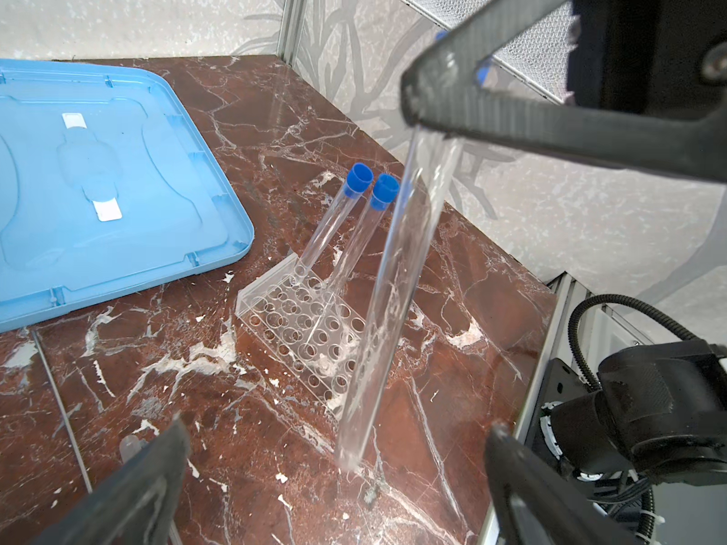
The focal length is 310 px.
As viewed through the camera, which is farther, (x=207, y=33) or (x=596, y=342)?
(x=207, y=33)

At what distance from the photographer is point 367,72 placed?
0.632 meters

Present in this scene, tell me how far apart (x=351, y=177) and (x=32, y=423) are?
0.259 m

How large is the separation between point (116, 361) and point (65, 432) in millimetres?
49

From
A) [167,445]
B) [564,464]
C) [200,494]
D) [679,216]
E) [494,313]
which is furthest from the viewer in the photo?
[679,216]

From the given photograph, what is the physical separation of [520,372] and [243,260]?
0.355 m

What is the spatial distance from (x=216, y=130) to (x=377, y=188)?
342 millimetres

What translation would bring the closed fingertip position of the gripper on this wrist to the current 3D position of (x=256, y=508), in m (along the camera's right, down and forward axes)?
(-0.066, 0.105, 0.116)

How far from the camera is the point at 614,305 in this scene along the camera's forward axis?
1.865 ft

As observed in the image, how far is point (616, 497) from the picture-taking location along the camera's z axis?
13.18 inches

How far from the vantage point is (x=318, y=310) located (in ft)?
1.053

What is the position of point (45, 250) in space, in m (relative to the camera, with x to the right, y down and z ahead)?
(-0.272, -0.018, 0.235)

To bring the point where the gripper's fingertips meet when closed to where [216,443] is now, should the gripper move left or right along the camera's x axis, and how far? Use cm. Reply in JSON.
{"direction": "left", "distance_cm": 10.1}

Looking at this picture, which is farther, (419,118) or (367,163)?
(367,163)

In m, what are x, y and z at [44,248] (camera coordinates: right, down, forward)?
(-0.273, -0.019, 0.235)

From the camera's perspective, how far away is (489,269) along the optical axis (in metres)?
0.500

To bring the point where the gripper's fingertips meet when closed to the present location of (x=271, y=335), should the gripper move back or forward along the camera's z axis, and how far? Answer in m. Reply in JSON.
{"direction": "forward", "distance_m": 0.190}

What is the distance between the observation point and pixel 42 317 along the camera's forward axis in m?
0.204

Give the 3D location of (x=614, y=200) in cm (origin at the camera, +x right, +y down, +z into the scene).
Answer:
(37.8, -10.2, 50.5)

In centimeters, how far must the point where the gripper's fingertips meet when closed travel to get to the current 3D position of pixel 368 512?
19.2

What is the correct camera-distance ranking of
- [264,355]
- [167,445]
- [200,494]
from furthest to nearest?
1. [264,355]
2. [200,494]
3. [167,445]

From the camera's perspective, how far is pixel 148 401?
215 millimetres

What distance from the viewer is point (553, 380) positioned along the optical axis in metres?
0.396

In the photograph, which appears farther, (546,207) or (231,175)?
(546,207)

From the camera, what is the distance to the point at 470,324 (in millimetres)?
410

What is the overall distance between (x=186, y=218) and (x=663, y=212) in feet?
2.096

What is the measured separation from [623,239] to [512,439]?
0.570 m
